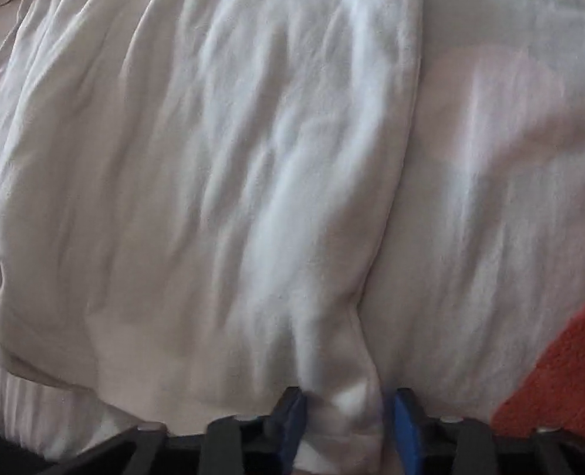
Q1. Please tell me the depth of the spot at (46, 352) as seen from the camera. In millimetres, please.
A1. The spot at (46, 352) sits about 205 millimetres away.

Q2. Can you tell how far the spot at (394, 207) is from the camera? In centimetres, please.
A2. Depth: 17.2 centimetres.

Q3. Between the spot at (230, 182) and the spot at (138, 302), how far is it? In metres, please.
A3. About 0.070 metres apart.

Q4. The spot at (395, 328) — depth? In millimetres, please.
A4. It's 155 millimetres away.

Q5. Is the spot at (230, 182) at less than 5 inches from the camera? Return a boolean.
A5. false

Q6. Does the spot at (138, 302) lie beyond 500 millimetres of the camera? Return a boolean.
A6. false

